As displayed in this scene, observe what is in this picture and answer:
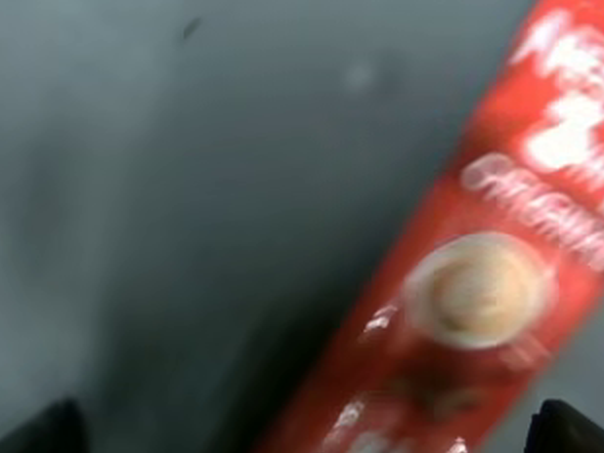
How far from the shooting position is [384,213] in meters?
0.094

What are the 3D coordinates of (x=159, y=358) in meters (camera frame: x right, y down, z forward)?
(-0.022, 0.020, 0.099)

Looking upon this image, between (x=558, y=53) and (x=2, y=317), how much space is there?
0.291 ft

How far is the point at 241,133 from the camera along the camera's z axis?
0.089 metres

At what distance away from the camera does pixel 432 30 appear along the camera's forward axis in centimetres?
8.6

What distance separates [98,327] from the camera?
0.097 metres

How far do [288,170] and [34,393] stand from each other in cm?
5.3

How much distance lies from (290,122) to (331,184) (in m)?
0.011

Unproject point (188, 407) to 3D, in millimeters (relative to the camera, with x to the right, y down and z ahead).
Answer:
(-18, 29, 103)

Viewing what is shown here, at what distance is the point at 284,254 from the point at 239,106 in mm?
23

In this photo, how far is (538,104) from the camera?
88 mm

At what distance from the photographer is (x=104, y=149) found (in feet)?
0.288

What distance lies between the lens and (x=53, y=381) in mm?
99

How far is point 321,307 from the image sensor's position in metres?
0.098

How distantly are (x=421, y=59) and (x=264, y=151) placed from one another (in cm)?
2.5

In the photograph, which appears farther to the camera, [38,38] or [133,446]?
[133,446]

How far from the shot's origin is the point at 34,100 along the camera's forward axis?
0.085 m

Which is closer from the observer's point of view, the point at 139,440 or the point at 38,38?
the point at 38,38

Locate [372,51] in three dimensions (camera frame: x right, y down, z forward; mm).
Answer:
(10, -24, 86)
